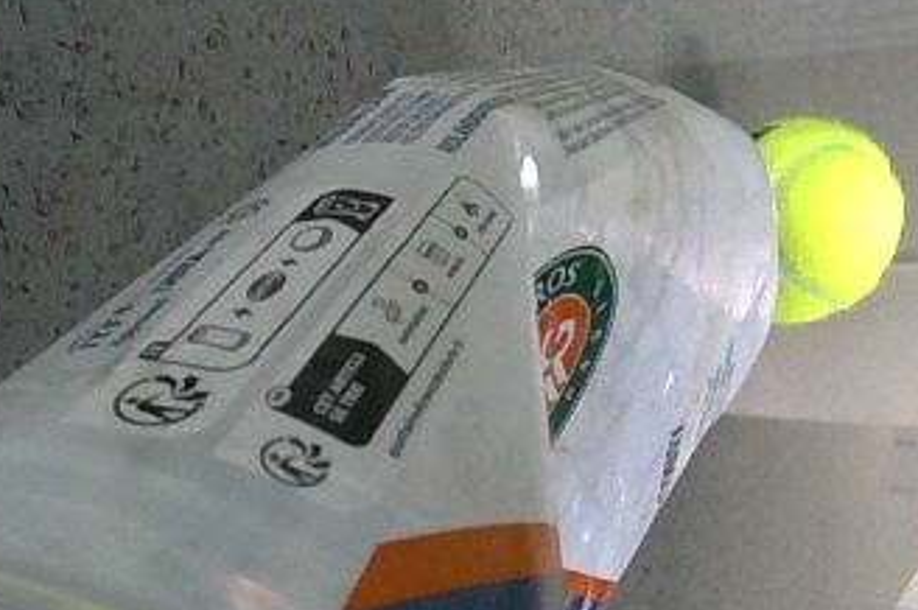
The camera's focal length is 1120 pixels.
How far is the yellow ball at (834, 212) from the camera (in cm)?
36.5
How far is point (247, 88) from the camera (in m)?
0.185
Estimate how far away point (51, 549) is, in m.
0.070
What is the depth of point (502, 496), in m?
0.086
